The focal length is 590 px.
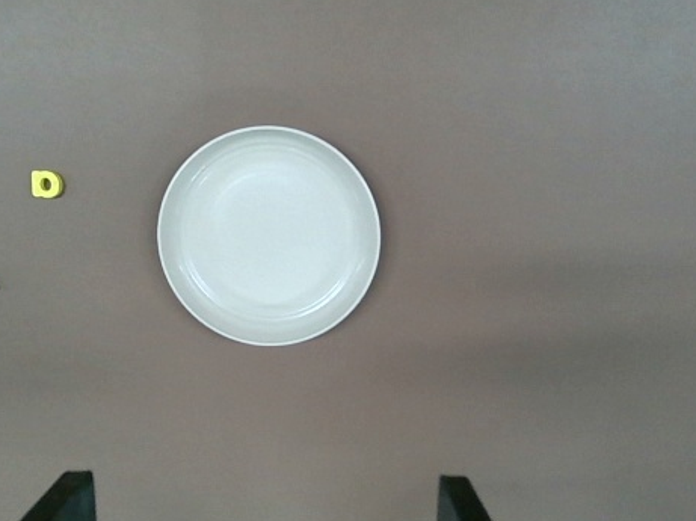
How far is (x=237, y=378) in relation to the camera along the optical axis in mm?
571

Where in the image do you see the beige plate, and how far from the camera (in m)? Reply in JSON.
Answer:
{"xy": [267, 234], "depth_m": 0.537}

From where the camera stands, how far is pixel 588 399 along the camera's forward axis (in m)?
0.592

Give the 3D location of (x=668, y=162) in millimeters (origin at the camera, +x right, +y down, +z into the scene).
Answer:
(288, -88, 546)

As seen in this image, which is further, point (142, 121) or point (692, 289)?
point (692, 289)

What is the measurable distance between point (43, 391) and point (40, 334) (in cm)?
6.1

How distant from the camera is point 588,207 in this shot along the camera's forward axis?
55.1 cm

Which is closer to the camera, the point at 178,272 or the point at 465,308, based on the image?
the point at 178,272

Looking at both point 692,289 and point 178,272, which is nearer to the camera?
point 178,272

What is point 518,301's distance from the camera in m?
0.567

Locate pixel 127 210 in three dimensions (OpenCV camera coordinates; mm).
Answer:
(-205, -46, 530)

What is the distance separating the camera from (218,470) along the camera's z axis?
0.592 m

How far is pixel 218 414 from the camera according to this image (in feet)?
1.899

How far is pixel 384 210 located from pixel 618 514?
0.410 m

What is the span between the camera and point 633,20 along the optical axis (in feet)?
1.700

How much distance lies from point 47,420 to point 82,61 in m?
0.354

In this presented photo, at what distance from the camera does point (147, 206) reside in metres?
0.531

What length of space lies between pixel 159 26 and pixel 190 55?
3.6 cm
